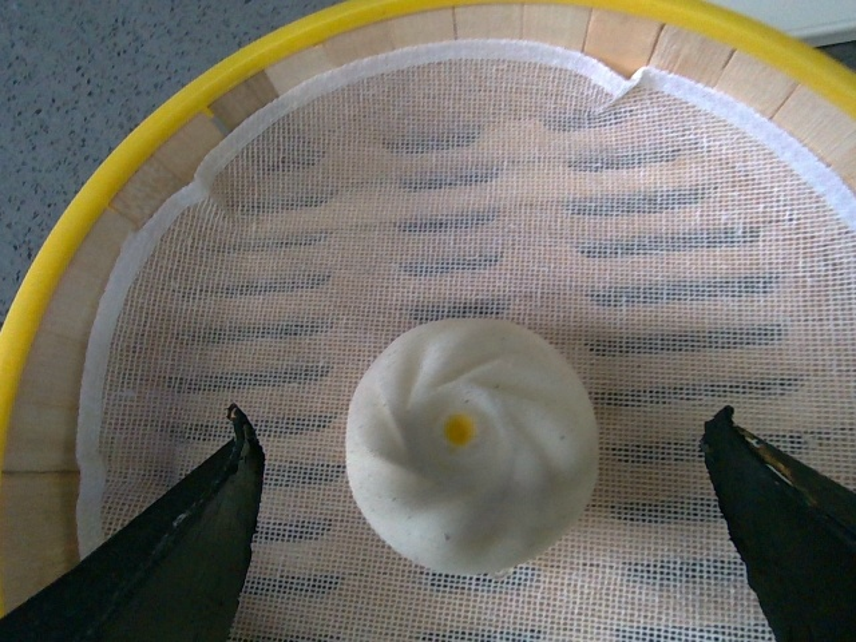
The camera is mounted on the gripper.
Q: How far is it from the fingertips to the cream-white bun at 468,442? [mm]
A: 1 mm
